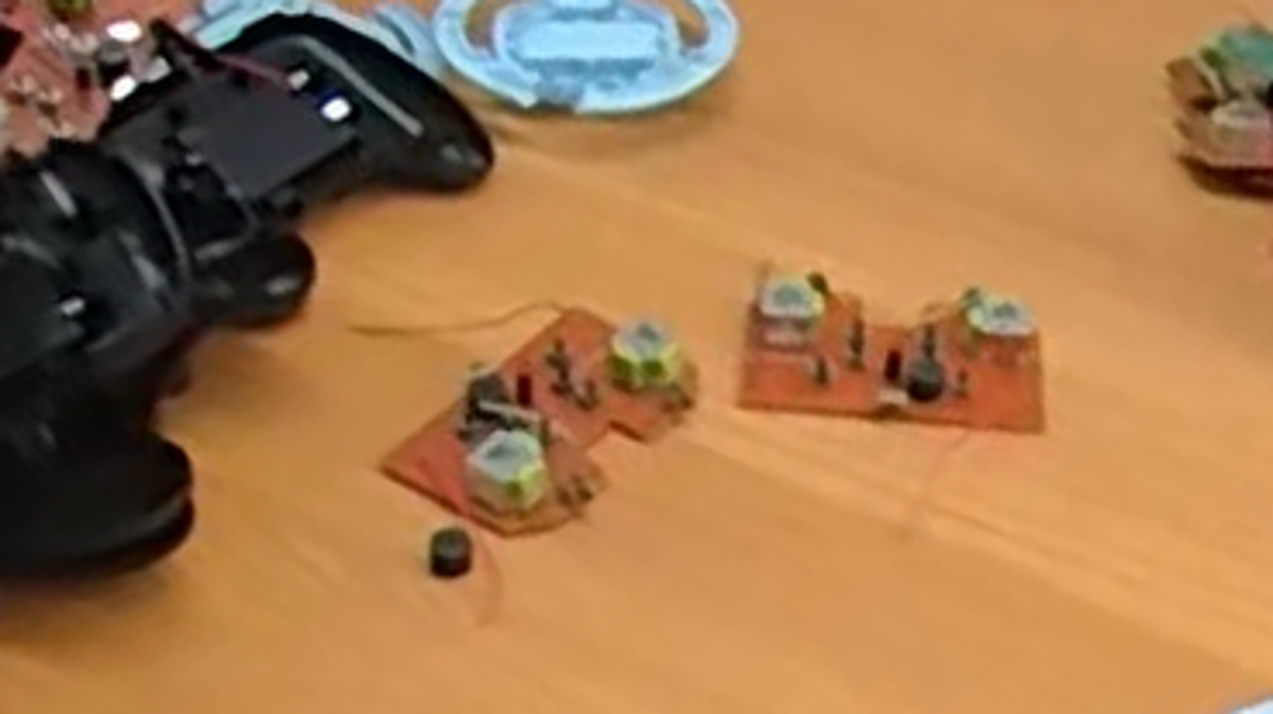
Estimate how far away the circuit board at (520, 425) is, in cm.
65.5
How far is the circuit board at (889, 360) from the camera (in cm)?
68.9
